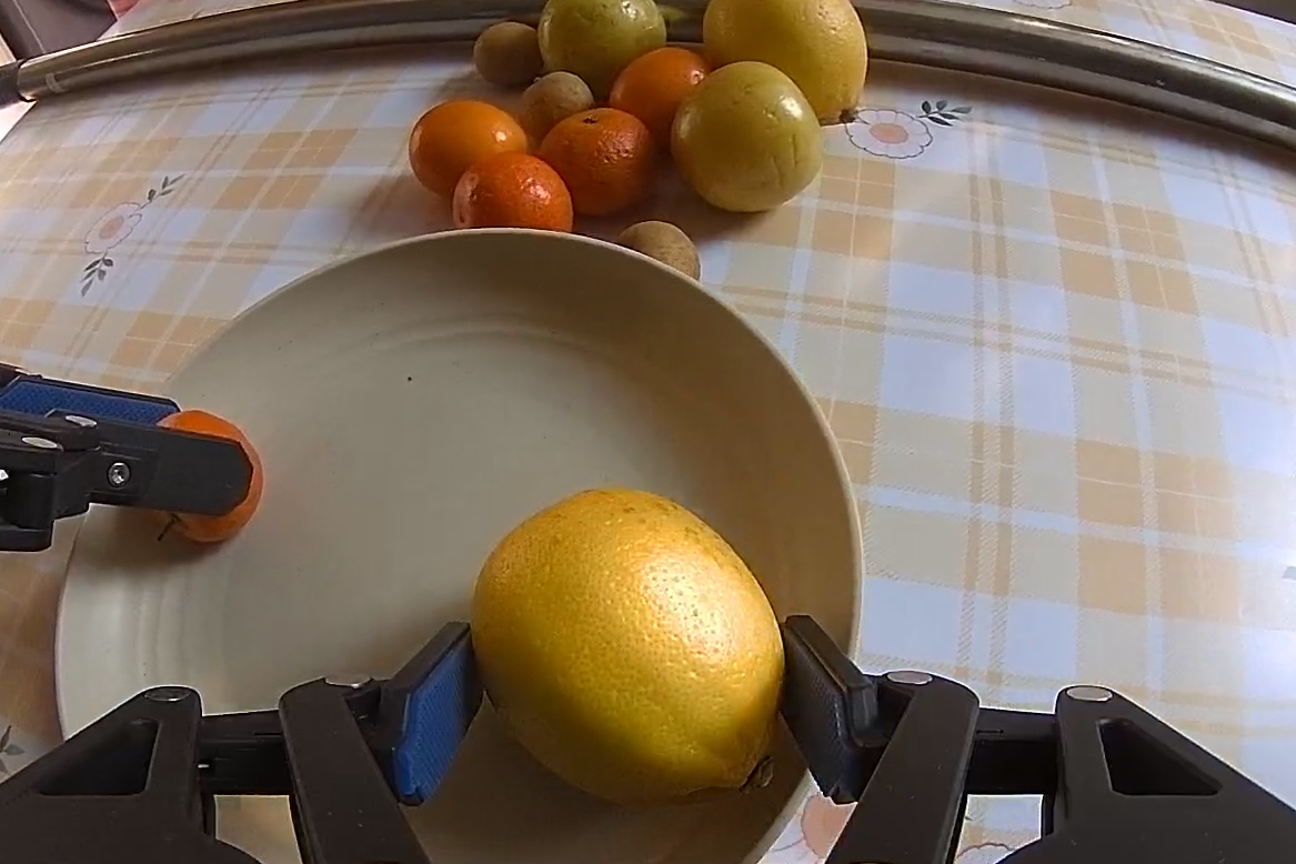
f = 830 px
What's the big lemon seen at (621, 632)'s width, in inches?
about 2 inches
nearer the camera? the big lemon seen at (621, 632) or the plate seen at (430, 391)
the big lemon
